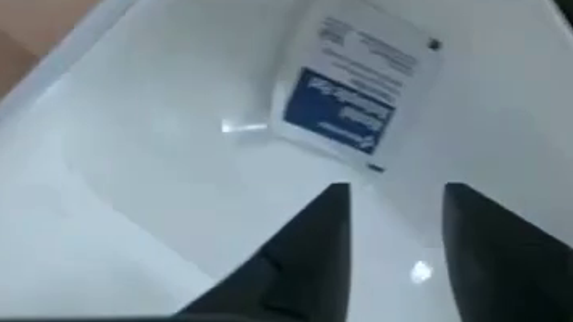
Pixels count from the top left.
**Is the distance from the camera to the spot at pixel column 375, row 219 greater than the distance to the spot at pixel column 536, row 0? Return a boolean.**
True

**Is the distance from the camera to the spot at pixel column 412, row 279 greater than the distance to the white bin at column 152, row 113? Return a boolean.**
True

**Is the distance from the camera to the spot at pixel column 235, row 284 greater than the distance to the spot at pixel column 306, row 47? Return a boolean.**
False

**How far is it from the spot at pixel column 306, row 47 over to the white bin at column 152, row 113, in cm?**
5.4 cm.

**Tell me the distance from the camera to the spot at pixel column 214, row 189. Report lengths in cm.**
18.2 cm.

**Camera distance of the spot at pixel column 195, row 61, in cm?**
16.7 cm.

